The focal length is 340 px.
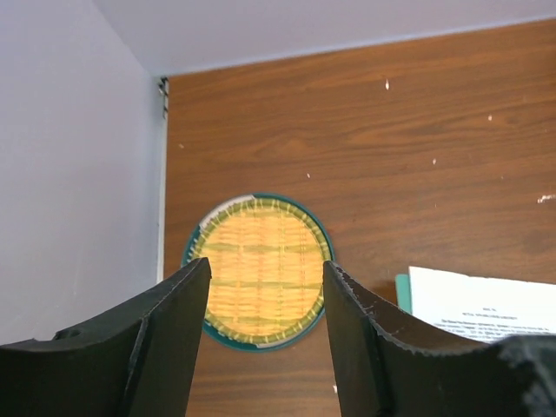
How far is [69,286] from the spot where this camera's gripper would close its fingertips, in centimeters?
28.0

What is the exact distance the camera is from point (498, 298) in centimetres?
40.4

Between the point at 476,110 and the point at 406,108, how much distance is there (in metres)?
0.10

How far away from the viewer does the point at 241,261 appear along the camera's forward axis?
438 millimetres

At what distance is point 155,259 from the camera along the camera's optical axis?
0.48 meters

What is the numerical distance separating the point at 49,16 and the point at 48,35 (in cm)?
2.1

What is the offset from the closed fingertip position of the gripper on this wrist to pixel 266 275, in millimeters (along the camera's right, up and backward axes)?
(-14, -57, -281)

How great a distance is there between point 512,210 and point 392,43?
303 millimetres

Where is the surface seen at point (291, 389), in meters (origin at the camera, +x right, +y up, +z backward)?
(0.009, -0.218, -0.412)

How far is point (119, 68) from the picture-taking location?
463mm

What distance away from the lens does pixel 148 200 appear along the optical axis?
49.5cm

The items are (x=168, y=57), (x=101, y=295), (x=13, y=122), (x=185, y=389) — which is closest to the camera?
(x=185, y=389)

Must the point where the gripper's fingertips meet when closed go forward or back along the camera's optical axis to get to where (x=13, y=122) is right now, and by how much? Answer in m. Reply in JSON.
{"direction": "forward", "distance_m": 0.139}

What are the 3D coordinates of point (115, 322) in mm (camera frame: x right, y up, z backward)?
(-40, -26, -79)

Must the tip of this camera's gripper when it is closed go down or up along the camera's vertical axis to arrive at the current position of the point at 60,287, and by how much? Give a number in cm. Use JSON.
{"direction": "down", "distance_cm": 4.8}

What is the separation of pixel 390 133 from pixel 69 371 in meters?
0.49

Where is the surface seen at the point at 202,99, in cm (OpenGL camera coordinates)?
(-13.0, 17.9, -54.1)

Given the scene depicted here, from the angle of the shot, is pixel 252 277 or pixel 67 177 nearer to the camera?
pixel 67 177

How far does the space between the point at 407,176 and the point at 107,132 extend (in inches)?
15.59

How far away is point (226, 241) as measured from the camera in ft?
1.46

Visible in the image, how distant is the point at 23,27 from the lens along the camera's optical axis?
0.31 metres

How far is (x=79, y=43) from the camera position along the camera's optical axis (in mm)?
384

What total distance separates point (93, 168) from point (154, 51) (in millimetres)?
230

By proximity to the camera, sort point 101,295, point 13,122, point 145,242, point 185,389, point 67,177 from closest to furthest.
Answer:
point 185,389 → point 13,122 → point 67,177 → point 101,295 → point 145,242

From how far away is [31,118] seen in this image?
0.31 metres

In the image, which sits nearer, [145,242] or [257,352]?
[257,352]
